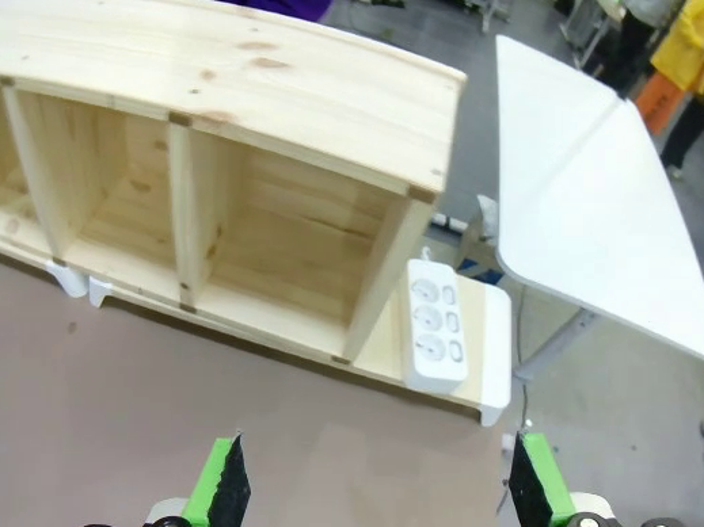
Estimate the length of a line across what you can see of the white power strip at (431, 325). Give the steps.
Actual size ≈ 7.3 cm
Edge pixels: (404, 326), (461, 325)
Apparent size = sqrt((461 - 404)^2 + (326 - 325)^2) = 57 px
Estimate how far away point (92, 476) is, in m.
0.471
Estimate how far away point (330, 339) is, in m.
0.569
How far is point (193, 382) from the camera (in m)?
0.566
